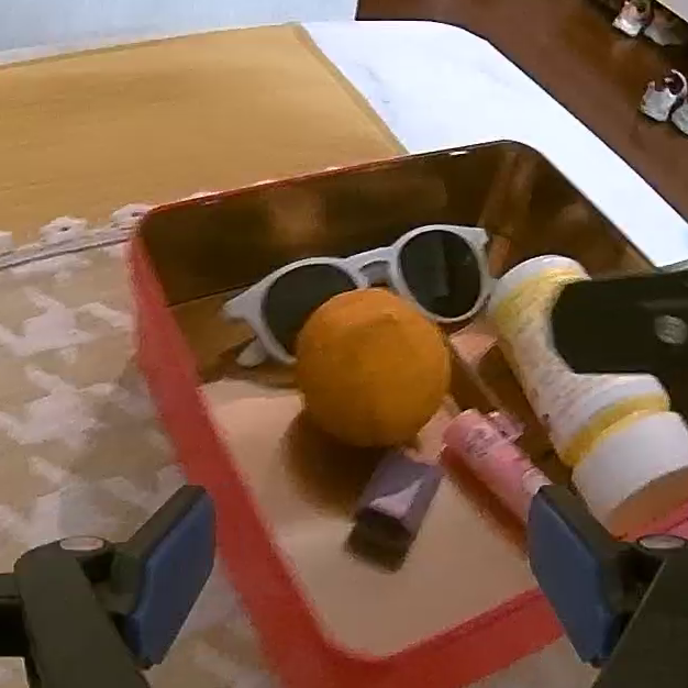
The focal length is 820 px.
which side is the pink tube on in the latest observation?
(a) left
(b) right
b
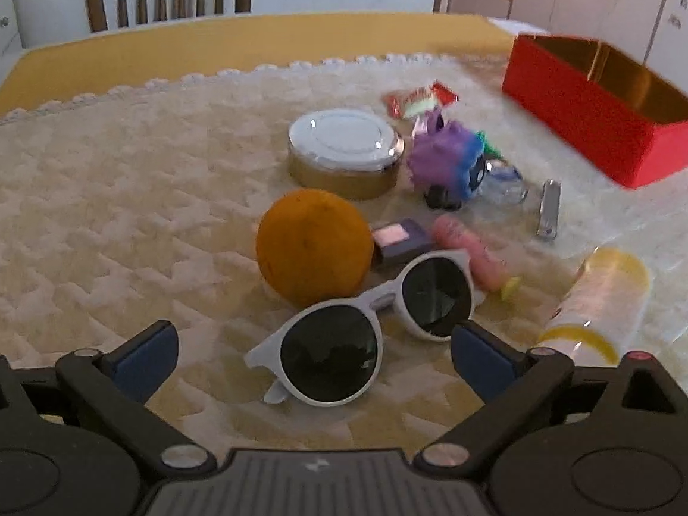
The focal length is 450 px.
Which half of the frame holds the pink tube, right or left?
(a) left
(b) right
b
